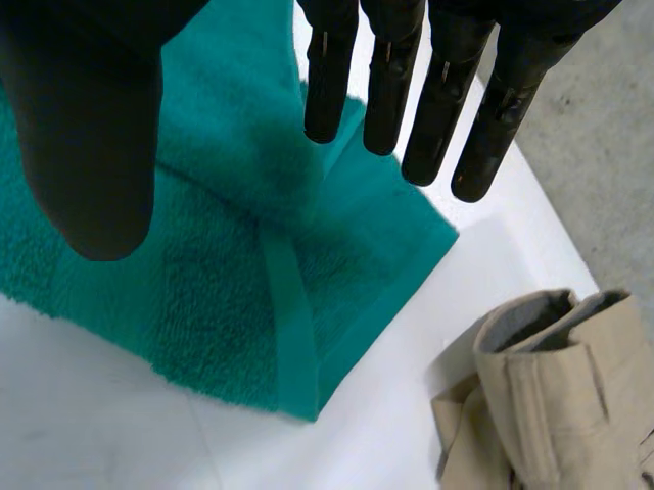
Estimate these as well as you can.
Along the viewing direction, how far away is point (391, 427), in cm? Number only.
22.5
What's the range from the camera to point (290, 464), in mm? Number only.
183
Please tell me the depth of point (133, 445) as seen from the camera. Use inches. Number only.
5.9
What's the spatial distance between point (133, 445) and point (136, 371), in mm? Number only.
27
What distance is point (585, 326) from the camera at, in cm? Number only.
24.0
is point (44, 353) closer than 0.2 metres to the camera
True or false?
True
